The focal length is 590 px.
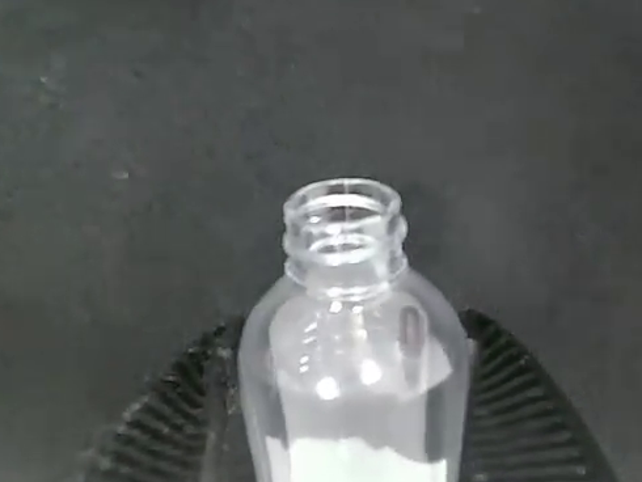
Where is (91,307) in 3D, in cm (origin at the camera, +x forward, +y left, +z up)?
(12.3, 4.7, -1.4)

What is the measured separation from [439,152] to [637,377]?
81 millimetres

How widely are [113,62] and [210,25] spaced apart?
0.018 metres

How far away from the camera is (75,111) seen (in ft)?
0.347

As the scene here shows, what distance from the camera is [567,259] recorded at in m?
0.129

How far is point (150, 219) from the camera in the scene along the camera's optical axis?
11.6 centimetres

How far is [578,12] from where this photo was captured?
0.107 metres

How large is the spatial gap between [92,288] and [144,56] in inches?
1.88

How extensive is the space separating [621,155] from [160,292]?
9.8cm

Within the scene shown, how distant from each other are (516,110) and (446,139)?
14mm

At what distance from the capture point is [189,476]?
0.089 m

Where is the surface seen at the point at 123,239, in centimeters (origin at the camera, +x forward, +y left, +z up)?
(11.7, 3.8, 0.0)

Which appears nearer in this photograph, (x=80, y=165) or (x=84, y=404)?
(x=80, y=165)

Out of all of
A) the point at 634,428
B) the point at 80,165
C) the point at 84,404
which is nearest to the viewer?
the point at 80,165

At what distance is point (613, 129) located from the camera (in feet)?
0.384

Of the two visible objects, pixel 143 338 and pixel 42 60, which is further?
pixel 143 338

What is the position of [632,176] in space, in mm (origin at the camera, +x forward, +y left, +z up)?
(122, -64, 13)

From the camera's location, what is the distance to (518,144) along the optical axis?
116 millimetres

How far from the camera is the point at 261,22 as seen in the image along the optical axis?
102mm

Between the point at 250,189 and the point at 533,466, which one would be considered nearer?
the point at 533,466

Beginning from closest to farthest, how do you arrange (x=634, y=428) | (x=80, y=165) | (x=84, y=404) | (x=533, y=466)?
(x=533, y=466), (x=80, y=165), (x=84, y=404), (x=634, y=428)

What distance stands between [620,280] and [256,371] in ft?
0.274

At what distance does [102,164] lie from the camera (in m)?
0.110
